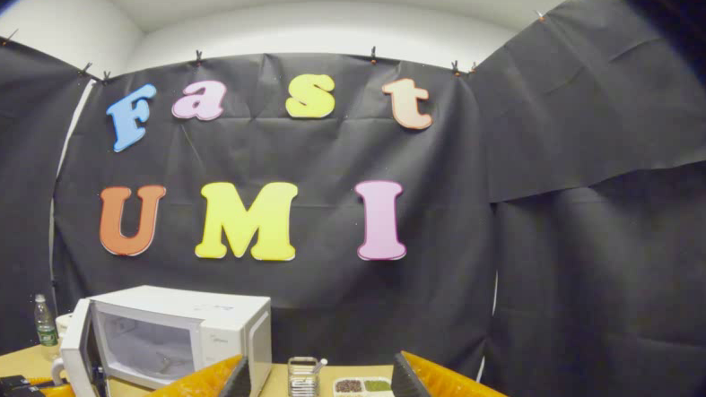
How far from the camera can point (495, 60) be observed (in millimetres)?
1029

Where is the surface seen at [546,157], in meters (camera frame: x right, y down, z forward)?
(0.650, -0.187, 0.800)

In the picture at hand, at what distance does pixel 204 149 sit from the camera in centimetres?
98.3

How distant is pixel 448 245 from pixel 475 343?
0.451 metres

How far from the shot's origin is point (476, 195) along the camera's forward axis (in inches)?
41.75

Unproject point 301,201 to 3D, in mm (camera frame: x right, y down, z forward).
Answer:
(-176, 9, 986)

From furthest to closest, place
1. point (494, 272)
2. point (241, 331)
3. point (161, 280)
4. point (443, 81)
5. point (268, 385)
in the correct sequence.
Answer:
point (443, 81) → point (494, 272) → point (161, 280) → point (268, 385) → point (241, 331)

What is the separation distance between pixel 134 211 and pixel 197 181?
27.8 cm

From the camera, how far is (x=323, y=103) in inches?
43.26

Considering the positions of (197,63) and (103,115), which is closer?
(103,115)

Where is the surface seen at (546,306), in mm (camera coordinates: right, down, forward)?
(631, 340, 698)

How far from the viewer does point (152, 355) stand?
507mm

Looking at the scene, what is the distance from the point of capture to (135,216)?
82.9cm

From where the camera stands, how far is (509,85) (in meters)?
0.968

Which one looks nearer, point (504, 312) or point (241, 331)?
point (241, 331)

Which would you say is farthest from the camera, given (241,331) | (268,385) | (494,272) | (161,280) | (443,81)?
(443,81)

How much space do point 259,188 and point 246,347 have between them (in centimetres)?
65.3

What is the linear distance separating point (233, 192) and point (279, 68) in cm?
66.5

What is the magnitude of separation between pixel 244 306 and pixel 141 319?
252mm

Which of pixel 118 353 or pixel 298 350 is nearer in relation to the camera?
pixel 118 353

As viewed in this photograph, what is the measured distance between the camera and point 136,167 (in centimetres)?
87.6

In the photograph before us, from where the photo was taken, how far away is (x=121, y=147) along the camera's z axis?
86.9 cm

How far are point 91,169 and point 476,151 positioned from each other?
1557 mm
